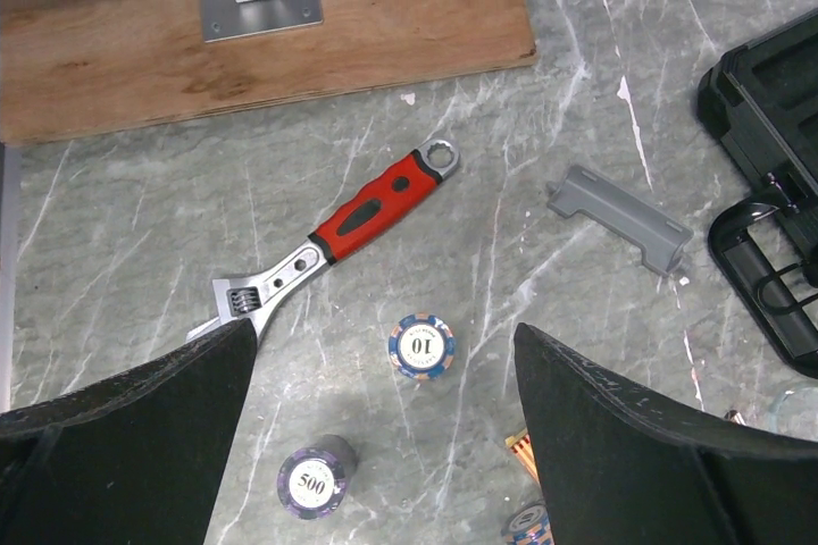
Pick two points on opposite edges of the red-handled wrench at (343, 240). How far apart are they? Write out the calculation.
True size ≈ 24.2 cm
Endpoints: (190, 340), (457, 166)
Size in pixels = √((457 − 190)² + (340 − 166)²) = 319 px
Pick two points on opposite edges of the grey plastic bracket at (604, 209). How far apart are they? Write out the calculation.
True size ≈ 10.7 cm
Endpoints: (559, 181), (681, 256)
Size in pixels = √((681 − 559)² + (256 − 181)²) = 143 px
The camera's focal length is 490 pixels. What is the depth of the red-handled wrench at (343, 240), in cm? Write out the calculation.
Distance = focal length × true size / size in pixels = 490 × 24.2 / 319 = 37.2 cm
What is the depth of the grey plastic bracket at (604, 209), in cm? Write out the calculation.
Distance = focal length × true size / size in pixels = 490 × 10.7 / 143 = 36.7 cm
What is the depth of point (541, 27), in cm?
41.6
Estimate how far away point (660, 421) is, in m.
0.076
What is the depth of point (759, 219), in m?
0.348
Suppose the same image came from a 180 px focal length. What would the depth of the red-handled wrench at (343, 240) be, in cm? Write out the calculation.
Distance = focal length × true size / size in pixels = 180 × 24.2 / 319 = 13.7 cm
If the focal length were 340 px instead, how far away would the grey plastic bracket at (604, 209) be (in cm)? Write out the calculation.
Distance = focal length × true size / size in pixels = 340 × 10.7 / 143 = 25.4 cm
